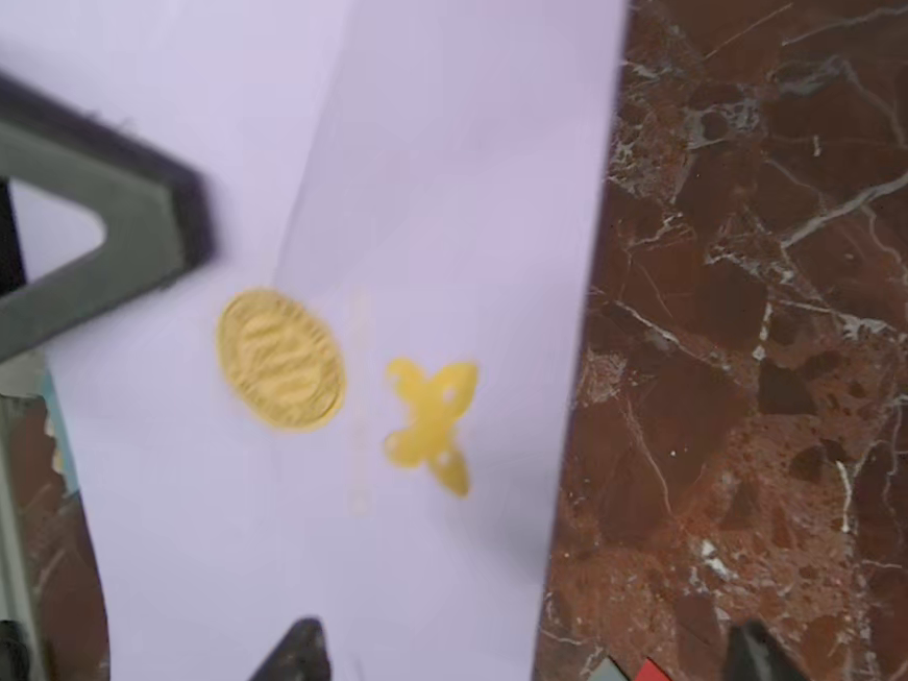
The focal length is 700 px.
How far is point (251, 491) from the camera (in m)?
0.135
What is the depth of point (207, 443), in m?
0.136
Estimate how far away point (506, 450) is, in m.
0.111
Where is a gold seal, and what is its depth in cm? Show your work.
Position in the image: (275, 343)
Edges: (227, 305), (335, 413)
Size in the image = √((335 - 227)² + (413 - 305)²) = 153 px
Actual size ≈ 2.5 cm
Depth = focal length · actual size / size in the image = 700 · 2.5 / 153 = 11.4 cm
